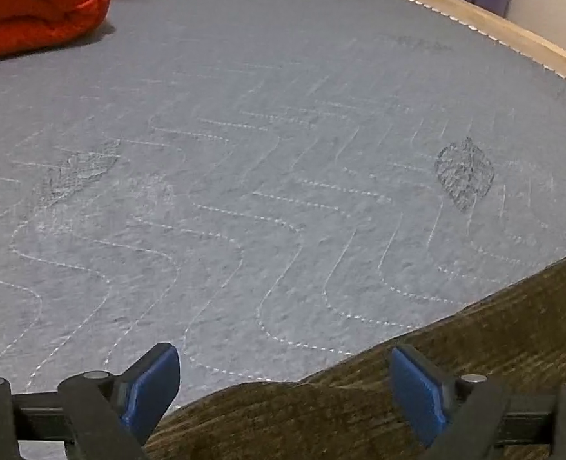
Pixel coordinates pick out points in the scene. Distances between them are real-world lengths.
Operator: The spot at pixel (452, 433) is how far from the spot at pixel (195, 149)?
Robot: 47.3 centimetres
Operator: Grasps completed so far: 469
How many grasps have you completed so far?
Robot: 469 grasps
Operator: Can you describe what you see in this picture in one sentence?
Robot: I see a wide grey quilted surface with brown ribbed fabric in front of it, a bit of puffy red fabric at the top left, a light wooden edge at the top right, and my two blue-padded gripper fingers at the bottom.
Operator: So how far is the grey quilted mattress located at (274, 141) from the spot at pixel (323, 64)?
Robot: 28.1 centimetres
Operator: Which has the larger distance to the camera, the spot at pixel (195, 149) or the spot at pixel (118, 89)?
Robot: the spot at pixel (118, 89)
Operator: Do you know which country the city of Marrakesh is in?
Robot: Marrakesh is in Morocco.
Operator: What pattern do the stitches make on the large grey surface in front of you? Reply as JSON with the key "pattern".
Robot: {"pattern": "wavy lines"}
